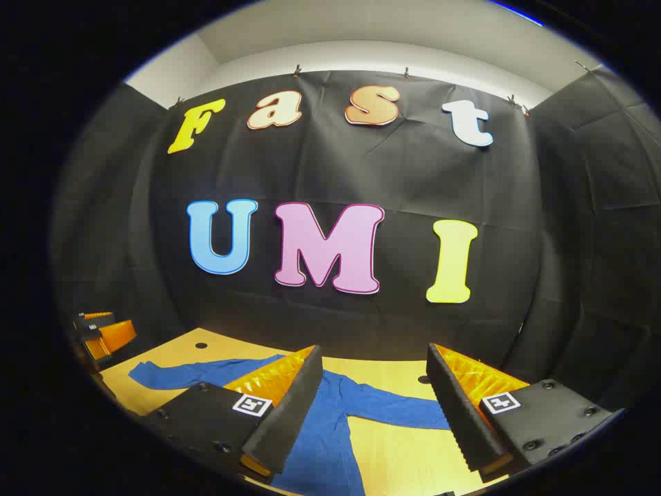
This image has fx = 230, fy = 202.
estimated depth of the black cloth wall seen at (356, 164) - 683 mm.
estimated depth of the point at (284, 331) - 772 mm.
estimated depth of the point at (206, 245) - 769 mm.
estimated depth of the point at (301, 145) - 709 mm.
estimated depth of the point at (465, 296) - 645 mm.
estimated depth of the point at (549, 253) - 545 mm.
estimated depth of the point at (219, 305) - 802 mm.
